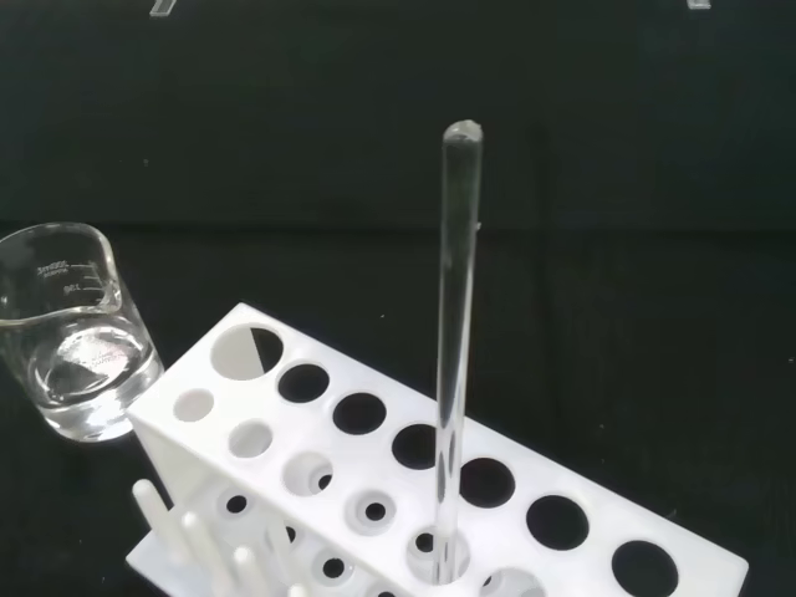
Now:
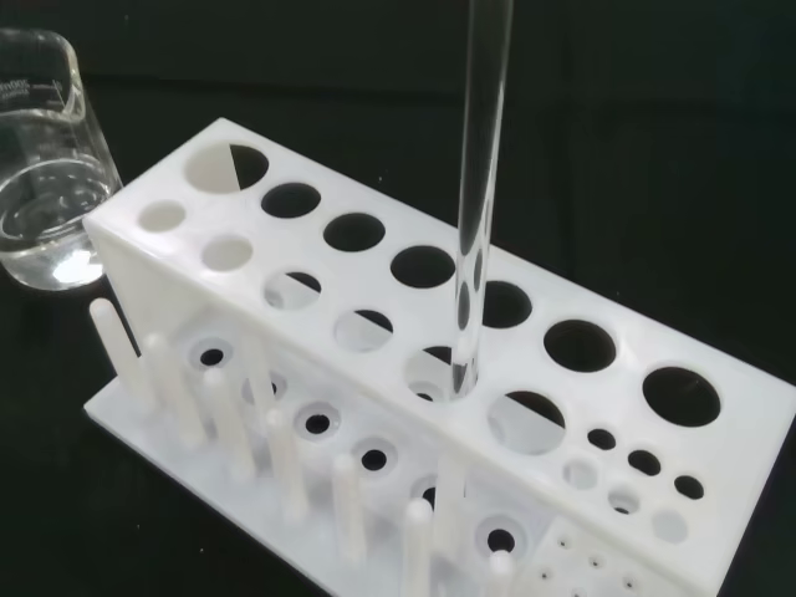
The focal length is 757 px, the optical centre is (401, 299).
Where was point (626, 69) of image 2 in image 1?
[601, 196]
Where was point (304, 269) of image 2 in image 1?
[317, 452]
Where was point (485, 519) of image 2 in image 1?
out of view
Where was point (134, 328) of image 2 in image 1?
[168, 488]
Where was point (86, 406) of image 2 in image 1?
[128, 557]
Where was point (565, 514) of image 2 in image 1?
out of view
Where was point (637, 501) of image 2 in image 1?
out of view
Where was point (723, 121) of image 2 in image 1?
[692, 246]
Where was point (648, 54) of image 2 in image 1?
[622, 179]
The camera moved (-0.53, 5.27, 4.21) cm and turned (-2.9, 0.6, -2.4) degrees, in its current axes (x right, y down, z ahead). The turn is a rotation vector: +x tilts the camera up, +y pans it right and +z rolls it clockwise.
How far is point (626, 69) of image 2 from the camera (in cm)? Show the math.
In image 1: (601, 196)
Lens distortion: small
Corrected for the turn = (601, 196) rotated by (2.9, -0.6, 2.4) degrees = (599, 165)
Parallax in y = 165 - 69 = 96 px
Pixels from centre = 165 - 299 = -134 px
Depth = (focal length * move down - pixels from centre * move ahead) / parallax = (757 * 5.27 - (-134) * 4.21) / 96 = (3989.39 - (-564.14)) / 96 = 4553.53 / 96 = 47.4 cm
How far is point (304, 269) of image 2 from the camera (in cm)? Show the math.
In image 1: (317, 452)
Lens distortion: small
Corrected for the turn = (317, 452) rotated by (2.9, -0.6, 2.4) degrees = (304, 409)
Parallax in y = 409 - 269 = 140 px
Pixels from centre = 409 - 299 = 110 px
Depth = (focal length * move down - pixels from centre * move ahead) / parallax = (757 * 5.27 - 110 * 4.21) / 140 = (3989.39 - 463.1) / 140 = 3526.29 / 140 = 25.2 cm
